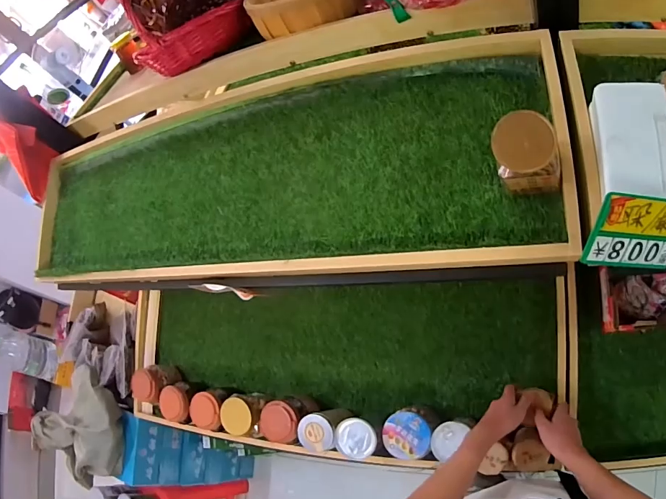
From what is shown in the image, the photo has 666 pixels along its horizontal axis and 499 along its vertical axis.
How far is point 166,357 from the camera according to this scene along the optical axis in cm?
121.5

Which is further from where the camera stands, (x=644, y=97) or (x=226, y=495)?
(x=226, y=495)

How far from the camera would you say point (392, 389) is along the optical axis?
0.949 metres

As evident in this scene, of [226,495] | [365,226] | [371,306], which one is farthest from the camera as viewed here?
[226,495]

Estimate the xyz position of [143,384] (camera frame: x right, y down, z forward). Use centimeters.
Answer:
(-53.2, 36.6, 110.5)

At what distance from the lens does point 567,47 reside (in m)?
0.500

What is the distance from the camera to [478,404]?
0.850 metres

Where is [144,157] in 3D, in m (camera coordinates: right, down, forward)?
(-0.402, -0.196, 0.865)

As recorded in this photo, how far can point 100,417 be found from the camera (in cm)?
111.7

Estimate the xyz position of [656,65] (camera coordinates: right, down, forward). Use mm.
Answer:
(464, -279, 477)

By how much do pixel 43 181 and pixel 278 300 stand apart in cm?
72.6

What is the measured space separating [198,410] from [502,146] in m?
0.908

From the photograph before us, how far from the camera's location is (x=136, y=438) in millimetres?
1197

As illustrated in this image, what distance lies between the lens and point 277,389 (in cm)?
105.7

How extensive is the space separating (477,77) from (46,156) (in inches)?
41.50

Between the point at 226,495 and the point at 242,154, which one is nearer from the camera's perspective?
the point at 242,154

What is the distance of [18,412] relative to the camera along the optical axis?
2.449 meters

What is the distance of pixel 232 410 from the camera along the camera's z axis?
0.941m

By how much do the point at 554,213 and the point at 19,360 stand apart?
2.678 m

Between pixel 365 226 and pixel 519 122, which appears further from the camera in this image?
pixel 365 226

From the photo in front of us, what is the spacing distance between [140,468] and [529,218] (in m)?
1.298

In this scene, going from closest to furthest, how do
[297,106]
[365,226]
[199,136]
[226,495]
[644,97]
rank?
1. [644,97]
2. [365,226]
3. [297,106]
4. [199,136]
5. [226,495]

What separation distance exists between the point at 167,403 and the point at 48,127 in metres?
0.844
